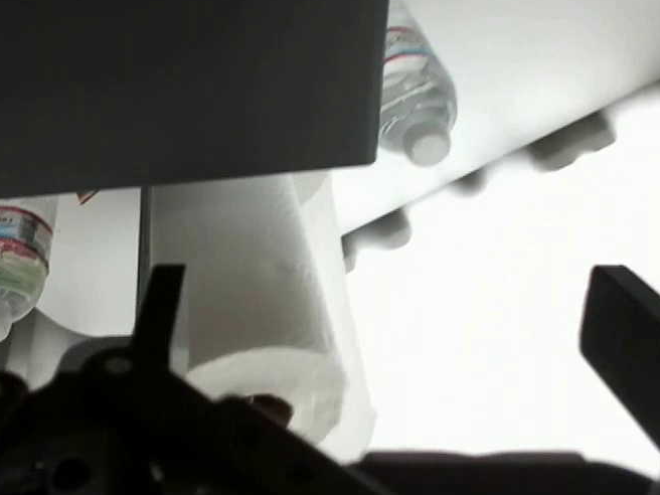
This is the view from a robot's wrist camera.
Q: Tell me if pixel (68,133) is nearer to the camera than 30 in. Return JSON.
A: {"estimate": true}
Q: Tell me if pixel (650,3) is nearer to the camera than 40 in. Return JSON.
A: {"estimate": true}
Q: Tell me if pixel (150,56) is nearer to the camera than 30 in. Return JSON.
A: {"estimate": true}
Q: Tell me if the paper towel at (246,273) is nearer to the camera than 10 in. Return JSON.
A: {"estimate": false}
Q: Tell me if pixel (466,491) is nearer to the camera than 6 in. Return JSON.
A: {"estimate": true}
